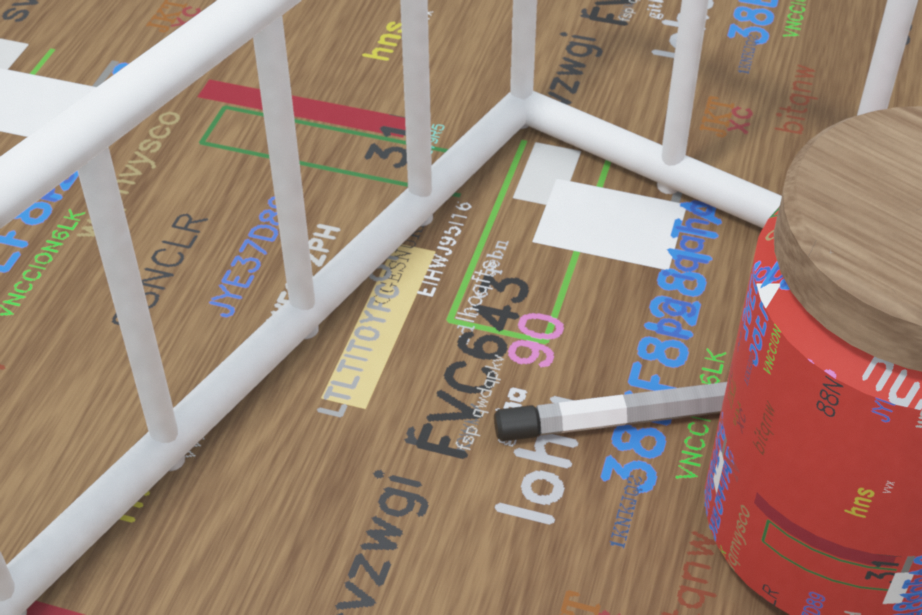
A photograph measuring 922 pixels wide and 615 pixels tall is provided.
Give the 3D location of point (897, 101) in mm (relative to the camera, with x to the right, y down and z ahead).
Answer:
(136, -64, 434)

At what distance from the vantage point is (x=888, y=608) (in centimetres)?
29.3

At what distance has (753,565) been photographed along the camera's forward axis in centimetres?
30.3

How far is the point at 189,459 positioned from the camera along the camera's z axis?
34.1 cm

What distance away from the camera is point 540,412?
13.42 inches

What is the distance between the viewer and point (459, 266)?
0.39 metres

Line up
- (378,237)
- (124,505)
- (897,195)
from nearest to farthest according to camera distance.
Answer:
1. (897,195)
2. (124,505)
3. (378,237)

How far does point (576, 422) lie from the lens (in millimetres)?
341

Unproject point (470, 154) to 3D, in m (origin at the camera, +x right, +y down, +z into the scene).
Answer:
(0.003, -0.044, 0.401)

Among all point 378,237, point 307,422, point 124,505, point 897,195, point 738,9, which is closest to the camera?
point 897,195

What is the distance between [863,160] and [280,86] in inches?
4.95

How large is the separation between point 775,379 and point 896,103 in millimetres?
199

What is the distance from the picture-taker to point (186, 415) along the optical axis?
33.5 cm

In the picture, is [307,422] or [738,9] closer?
[307,422]

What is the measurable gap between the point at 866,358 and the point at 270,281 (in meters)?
0.18

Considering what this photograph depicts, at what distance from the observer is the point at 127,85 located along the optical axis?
26.6 centimetres

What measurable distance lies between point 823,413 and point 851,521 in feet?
0.10

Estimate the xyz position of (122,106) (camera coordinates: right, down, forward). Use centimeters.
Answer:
(-6.4, -3.8, 26.4)

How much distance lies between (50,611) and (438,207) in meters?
0.15

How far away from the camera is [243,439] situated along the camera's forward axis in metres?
0.34

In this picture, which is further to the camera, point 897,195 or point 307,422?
point 307,422

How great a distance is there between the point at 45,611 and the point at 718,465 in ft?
0.51

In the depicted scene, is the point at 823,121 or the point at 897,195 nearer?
the point at 897,195
